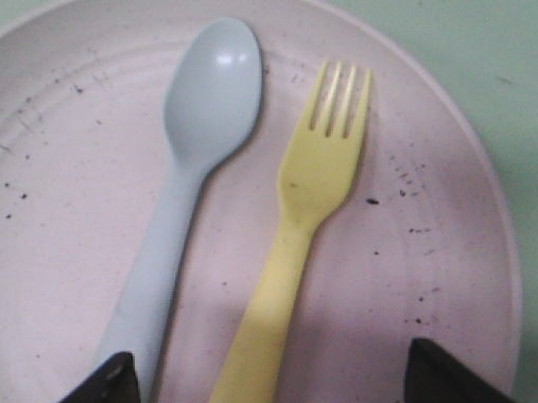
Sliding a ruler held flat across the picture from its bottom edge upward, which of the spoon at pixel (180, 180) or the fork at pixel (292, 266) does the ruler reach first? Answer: The fork.
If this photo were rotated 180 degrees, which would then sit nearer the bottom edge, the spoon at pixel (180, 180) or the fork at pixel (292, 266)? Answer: The spoon.
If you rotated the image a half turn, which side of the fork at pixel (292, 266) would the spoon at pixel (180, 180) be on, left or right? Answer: Right.
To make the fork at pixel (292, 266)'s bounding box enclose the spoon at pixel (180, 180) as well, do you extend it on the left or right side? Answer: Left.
